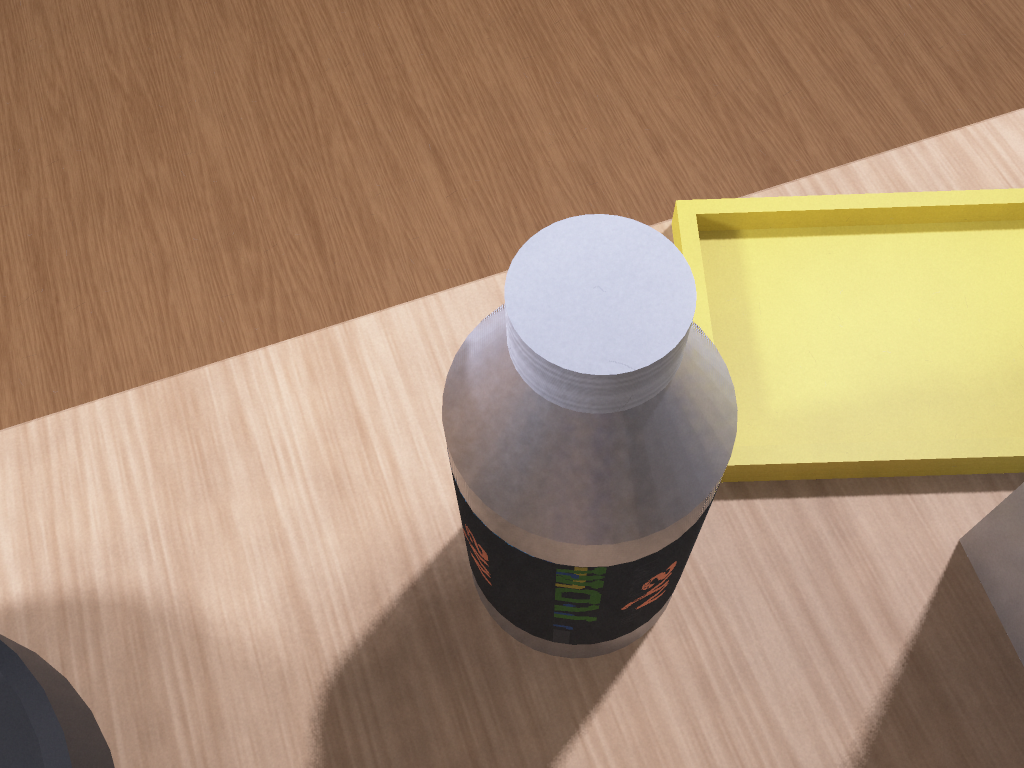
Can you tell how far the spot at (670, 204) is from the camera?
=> I'd say 1.288 metres.
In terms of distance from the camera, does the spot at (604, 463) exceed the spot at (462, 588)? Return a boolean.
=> false
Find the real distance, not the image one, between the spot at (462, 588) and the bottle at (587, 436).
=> Just about 0.113 metres.
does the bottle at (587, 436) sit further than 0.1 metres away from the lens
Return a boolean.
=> true
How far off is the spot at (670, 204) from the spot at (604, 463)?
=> Approximately 1.163 metres.
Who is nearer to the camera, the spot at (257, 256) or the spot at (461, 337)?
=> The spot at (461, 337) is the nearer one.
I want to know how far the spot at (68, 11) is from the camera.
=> Roughly 1.484 metres from the viewpoint.
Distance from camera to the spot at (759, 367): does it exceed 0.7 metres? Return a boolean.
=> false
